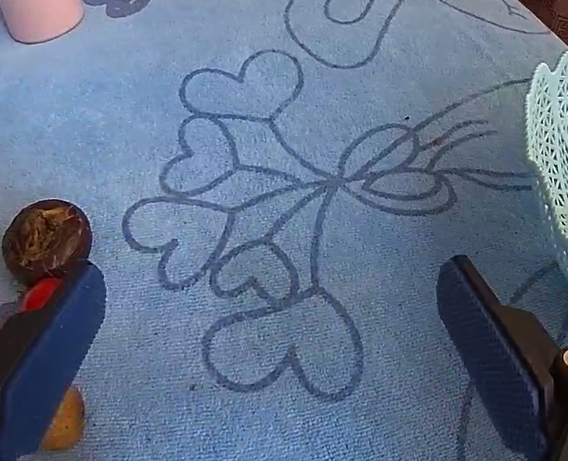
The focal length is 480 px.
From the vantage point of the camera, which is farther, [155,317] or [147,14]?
[147,14]

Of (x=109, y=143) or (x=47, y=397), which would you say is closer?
(x=47, y=397)

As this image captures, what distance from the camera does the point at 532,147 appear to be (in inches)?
6.98

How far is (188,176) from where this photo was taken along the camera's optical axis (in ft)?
0.760

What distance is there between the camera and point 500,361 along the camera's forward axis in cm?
8.3

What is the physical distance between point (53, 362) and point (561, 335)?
0.648 feet

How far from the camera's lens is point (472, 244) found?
0.215 m

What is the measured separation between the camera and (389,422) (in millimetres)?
168

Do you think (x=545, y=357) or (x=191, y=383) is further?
(x=191, y=383)

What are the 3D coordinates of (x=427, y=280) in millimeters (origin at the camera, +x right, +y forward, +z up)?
(62, 203, -24)

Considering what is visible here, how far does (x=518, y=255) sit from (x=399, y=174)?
74 mm

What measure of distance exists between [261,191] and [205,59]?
0.110m

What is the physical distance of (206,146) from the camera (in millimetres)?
243

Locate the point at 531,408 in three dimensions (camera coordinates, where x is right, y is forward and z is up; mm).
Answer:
(41, 69, -32)

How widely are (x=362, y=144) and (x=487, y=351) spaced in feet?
0.571

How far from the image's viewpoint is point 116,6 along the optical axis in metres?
0.321

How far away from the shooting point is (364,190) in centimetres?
23.1

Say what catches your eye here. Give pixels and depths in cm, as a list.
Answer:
- blue counter [275, 55]: 28.6 cm
